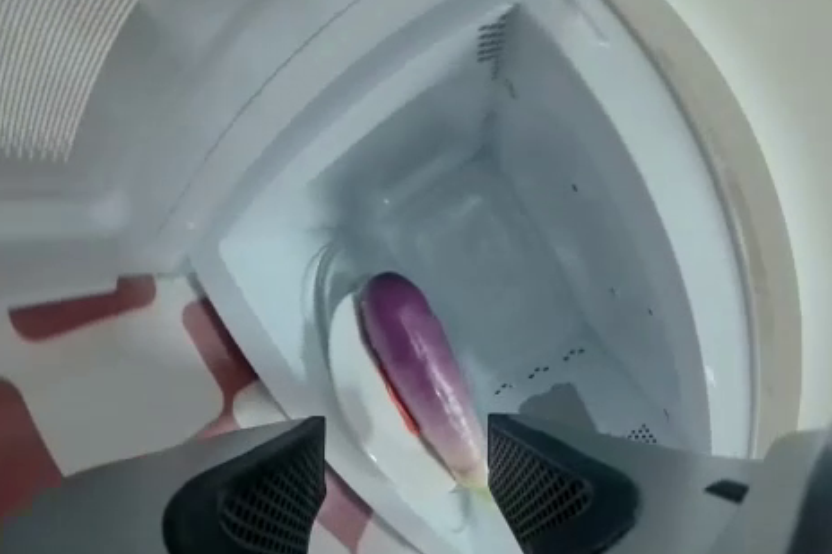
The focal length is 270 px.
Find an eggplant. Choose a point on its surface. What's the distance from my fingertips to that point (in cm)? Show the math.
Where the fingertips would meet: at (424, 408), depth ≈ 11.0 cm
Eggplant: at (402, 332), depth ≈ 15.3 cm
Forward = object depth - fingertip depth = 15.3 - 11.0 = 4.3 cm
Right of the fingertips ≈ -1.0 cm
Down from the fingertips ≈ -2.6 cm
Straight-line distance = √(forward² + right² + down²) = √(4.3² + (-1.0)² + (-2.6)²) = 5.1 cm
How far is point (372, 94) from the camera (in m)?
0.092
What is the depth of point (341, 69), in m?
0.075
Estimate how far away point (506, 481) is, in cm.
7.5
